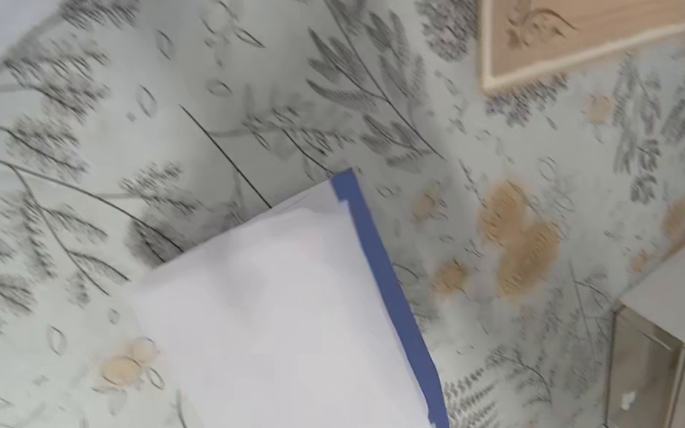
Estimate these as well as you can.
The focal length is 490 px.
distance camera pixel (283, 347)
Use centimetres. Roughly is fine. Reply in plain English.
Seen from the camera, pixel (283, 347) lies at a depth of 14cm.
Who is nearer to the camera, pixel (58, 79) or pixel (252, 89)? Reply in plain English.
Checking pixel (58, 79) against pixel (252, 89), the one with less depth is pixel (58, 79).
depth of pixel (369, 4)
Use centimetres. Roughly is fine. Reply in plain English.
Measured from the camera, pixel (369, 4) is 17cm away.
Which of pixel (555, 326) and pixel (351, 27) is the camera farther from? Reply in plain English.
Of the two, pixel (555, 326) and pixel (351, 27), the farther is pixel (555, 326).
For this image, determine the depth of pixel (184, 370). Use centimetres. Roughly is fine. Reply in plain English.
The camera is separated from pixel (184, 370) by 17cm.
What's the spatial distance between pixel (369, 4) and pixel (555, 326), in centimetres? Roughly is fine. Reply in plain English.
Pixel (369, 4) and pixel (555, 326) are 23cm apart.
